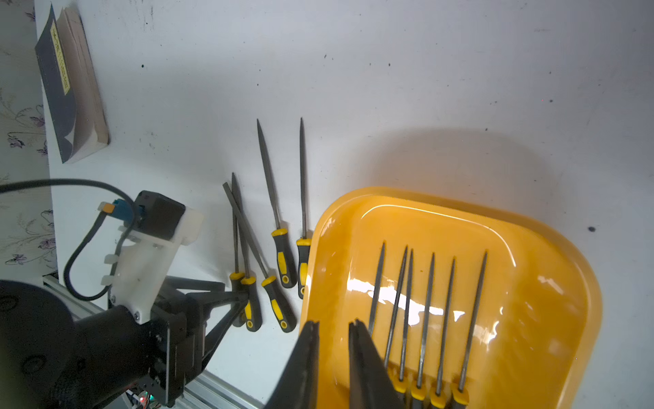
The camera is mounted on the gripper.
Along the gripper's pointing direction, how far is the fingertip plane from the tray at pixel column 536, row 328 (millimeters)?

46 mm along the approach axis.

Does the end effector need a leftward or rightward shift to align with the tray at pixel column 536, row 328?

The answer is right.

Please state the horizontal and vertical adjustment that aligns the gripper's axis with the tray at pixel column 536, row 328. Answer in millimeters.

You'd move 145 mm right and 57 mm down.

